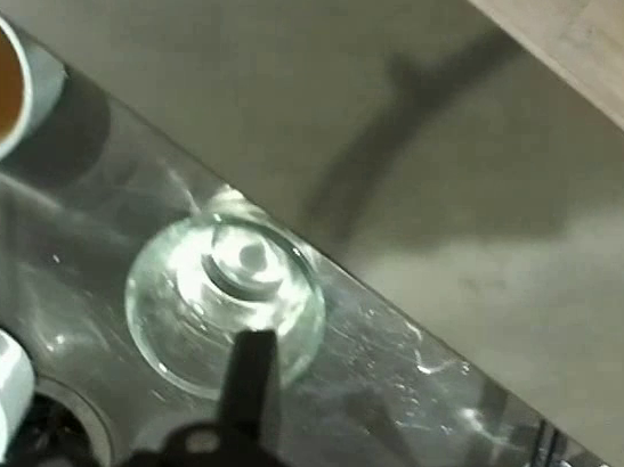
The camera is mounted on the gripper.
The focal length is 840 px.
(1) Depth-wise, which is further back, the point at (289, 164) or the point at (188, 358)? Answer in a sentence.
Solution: Of the point at (289, 164) and the point at (188, 358), the camera is farther from the point at (188, 358).
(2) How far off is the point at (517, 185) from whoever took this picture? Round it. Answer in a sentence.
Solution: Measured from the camera, the point at (517, 185) is 28 centimeters away.
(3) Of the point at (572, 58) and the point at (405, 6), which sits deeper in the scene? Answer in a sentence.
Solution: Looking at the point at (572, 58) and the point at (405, 6), the one further back is the point at (572, 58).
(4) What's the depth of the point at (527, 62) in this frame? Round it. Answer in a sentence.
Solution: The point at (527, 62) lies at roughly 27 centimeters from the camera.
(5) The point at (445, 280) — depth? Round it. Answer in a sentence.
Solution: The camera sees the point at (445, 280) at a depth of 29 centimeters.
